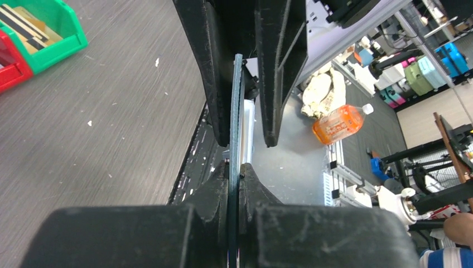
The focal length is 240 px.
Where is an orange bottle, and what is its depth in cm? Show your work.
Location: (339, 125)
Edges: (316, 135), (372, 107)
Size in pixels = sqrt((372 - 316)^2 + (135 - 107)^2) = 63 px
True size: about 20.3 cm
Depth = focal length * true size / size in pixels = 240 * 20.3 / 63 = 77.3 cm
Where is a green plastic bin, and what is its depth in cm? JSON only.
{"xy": [51, 11], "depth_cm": 43.7}
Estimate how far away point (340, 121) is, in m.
0.807
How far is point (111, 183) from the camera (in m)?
0.421
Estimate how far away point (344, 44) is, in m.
0.782
